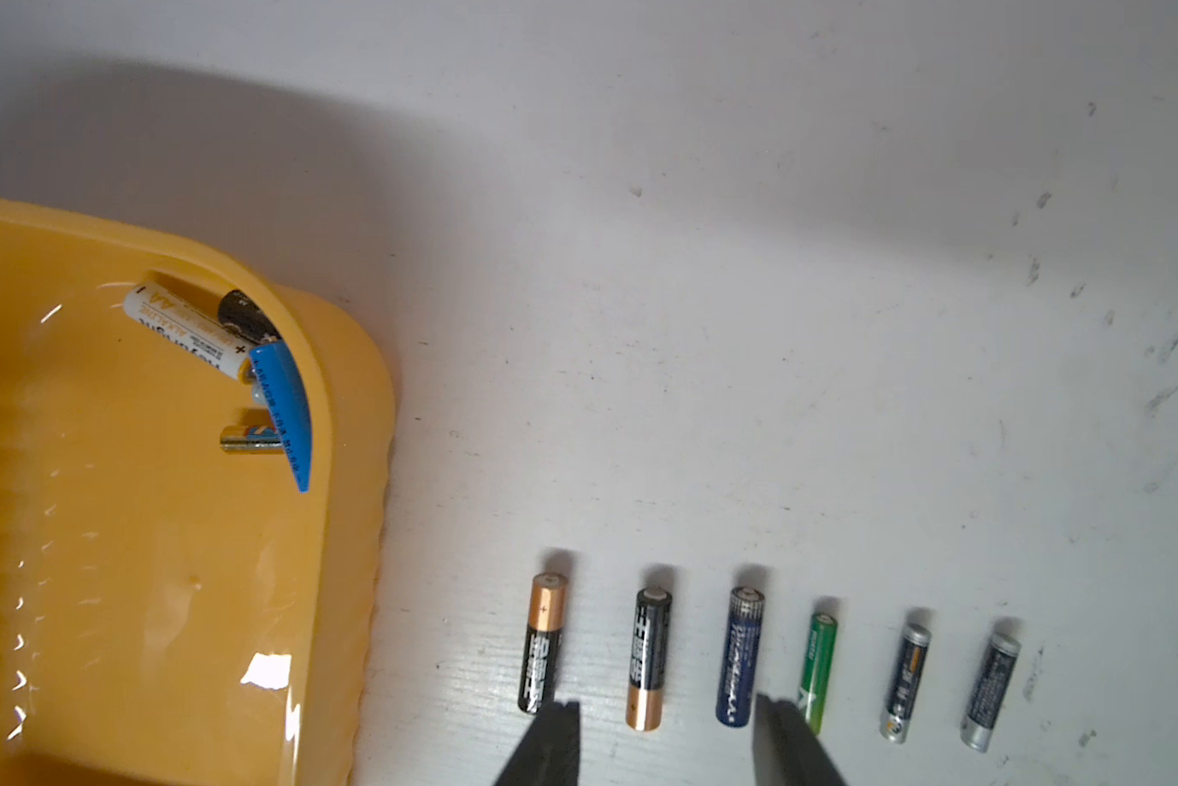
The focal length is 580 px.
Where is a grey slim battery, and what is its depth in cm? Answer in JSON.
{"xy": [998, 665], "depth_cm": 22.0}
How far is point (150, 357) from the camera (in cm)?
21.7
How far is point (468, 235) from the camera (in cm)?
21.5
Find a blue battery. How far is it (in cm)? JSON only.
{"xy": [736, 694], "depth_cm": 21.7}
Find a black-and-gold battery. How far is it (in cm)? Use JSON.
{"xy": [650, 633], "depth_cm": 21.5}
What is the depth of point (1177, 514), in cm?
22.3
